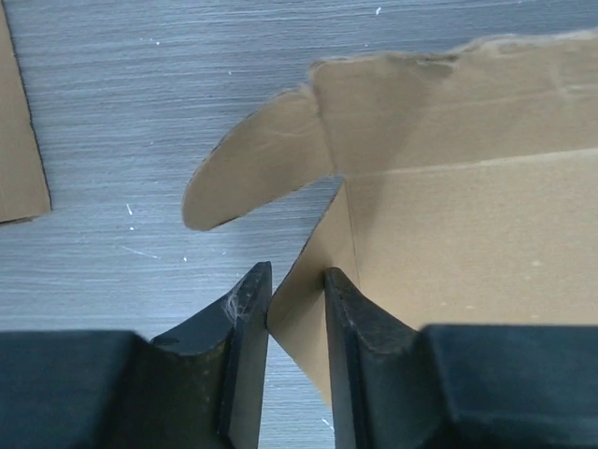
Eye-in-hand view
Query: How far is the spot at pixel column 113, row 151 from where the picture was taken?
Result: Relative to the camera, the spot at pixel column 113, row 151 sits at a depth of 32.1 cm.
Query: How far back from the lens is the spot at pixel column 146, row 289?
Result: Seen from the camera, the spot at pixel column 146, row 289 lies at a depth of 33.8 cm.
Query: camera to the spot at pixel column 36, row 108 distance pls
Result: From the viewpoint of this photo, the spot at pixel column 36, row 108 is 31.8 cm away.
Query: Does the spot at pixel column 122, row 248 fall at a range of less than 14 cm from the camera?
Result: nope
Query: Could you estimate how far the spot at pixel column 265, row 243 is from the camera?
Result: The spot at pixel column 265, row 243 has a depth from the camera of 32.7 cm.
